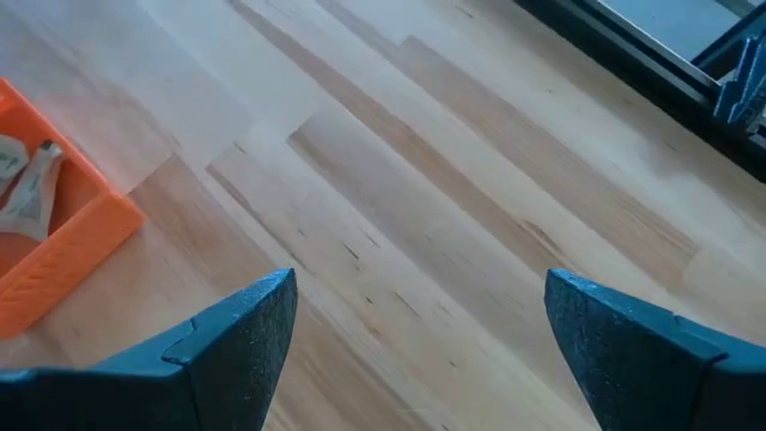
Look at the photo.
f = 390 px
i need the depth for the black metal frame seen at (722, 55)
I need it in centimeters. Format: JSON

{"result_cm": 26.3}

